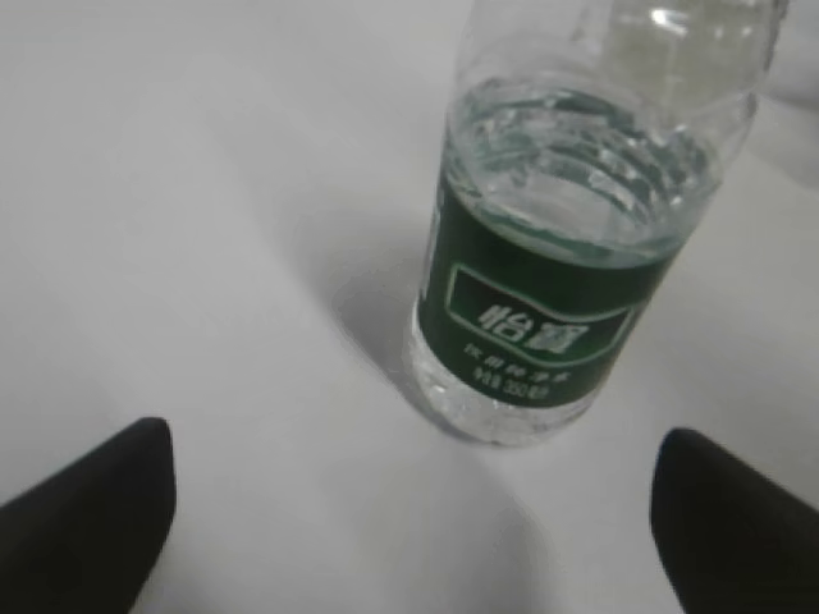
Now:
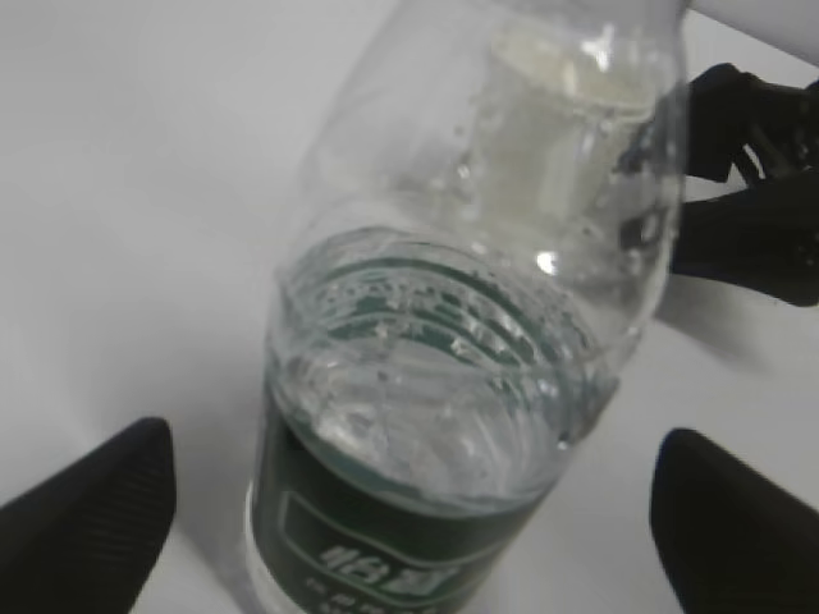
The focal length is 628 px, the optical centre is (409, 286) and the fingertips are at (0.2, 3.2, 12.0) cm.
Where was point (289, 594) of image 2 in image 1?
[451, 367]
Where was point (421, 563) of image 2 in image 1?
[559, 316]
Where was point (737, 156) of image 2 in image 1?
out of view
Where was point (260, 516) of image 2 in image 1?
[427, 307]
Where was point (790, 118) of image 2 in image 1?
out of view
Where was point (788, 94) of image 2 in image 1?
out of view
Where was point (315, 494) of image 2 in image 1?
[478, 259]
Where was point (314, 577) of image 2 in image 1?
[472, 342]
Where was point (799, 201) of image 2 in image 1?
out of view
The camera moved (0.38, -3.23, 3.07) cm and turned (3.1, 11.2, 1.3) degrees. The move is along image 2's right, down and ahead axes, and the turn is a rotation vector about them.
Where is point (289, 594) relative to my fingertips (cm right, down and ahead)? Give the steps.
In image 1: (451, 367)
Lens distortion: small
Corrected for the turn = (451, 367) rotated by (-3.1, -11.2, -1.3) degrees = (330, 403)
Shift in y = 403 - 594 = -191 px
Pixels from centre = 403 - 286 = 117 px
Depth = (focal length · move down - pixels from centre · move ahead) / shift = (628 · (-3.23) - 117 · 3.07) / (-191) = (-2028.44 - 359.19) / (-191) = -2387.63 / (-191) = 12.5 cm
Right of the camera = (x - centre x) · depth / focal length = (289 - 409) · 12.5 / 628 = -2.4 cm
Down from the camera = (y - centre y) · depth / focal length = (594 - 286) · 12.5 / 628 = 6.1 cm
From the fingertips = (right, down, depth) - fingertips = (-2.4, 6.1, 12.5) - (0.2, 3.2, 12.0) = (-2.6, 2.9, 0.5) cm
Would the fingertips close on that exact spot? no
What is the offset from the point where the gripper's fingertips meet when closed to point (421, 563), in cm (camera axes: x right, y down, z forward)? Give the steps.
In image 1: (559, 316)
Lens distortion: small
Corrected for the turn = (559, 316) rotated by (-3.1, -11.2, -1.3) degrees = (435, 347)
Shift in y = 347 - 563 = -216 px
Pixels from centre = 347 - 286 = 61 px
Depth = (focal length · move down - pixels from centre · move ahead) / shift = (628 · (-3.23) - 61 · 3.07) / (-216) = (-2028.44 - 187.27) / (-216) = -2215.71 / (-216) = 10.3 cm
Right of the camera = (x - centre x) · depth / focal length = (421 - 409) · 10.3 / 628 = 0.2 cm
Down from the camera = (y - centre y) · depth / focal length = (563 - 286) · 10.3 / 628 = 4.5 cm
From the fingertips = (right, down, depth) - fingertips = (0.2, 4.5, 10.3) - (0.2, 3.2, 12.0) = (0.0, 1.3, -1.7) cm
Would the fingertips close on that exact spot? yes
